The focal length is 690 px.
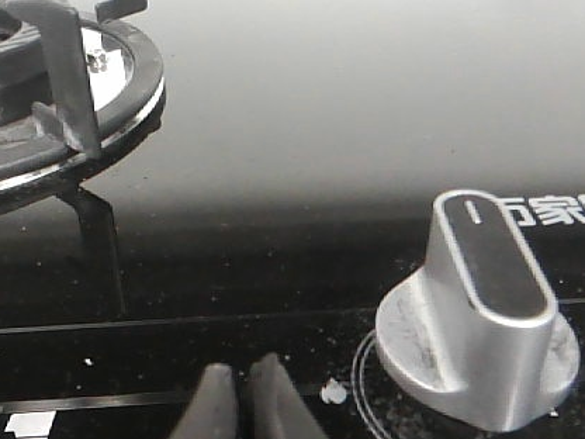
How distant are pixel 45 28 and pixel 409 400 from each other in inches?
6.04

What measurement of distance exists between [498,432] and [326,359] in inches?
1.68

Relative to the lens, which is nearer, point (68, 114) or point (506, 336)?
point (506, 336)

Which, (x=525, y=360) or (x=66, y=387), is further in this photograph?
(x=66, y=387)

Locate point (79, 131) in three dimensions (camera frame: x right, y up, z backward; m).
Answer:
(-0.075, 0.031, -0.241)

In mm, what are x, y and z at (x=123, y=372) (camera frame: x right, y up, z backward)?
(-43, -39, -176)

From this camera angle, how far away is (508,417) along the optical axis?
0.143 meters

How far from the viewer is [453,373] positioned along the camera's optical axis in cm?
14.5

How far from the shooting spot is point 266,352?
0.180 metres

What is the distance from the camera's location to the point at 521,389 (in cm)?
13.8

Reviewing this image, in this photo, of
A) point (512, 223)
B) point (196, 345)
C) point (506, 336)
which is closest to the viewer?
point (506, 336)

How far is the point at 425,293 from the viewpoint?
0.160m

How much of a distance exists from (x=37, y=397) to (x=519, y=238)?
0.119m

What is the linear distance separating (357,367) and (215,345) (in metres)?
0.038

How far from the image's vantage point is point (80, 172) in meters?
0.258

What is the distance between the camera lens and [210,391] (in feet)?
0.314

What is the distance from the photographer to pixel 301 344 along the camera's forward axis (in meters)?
0.182
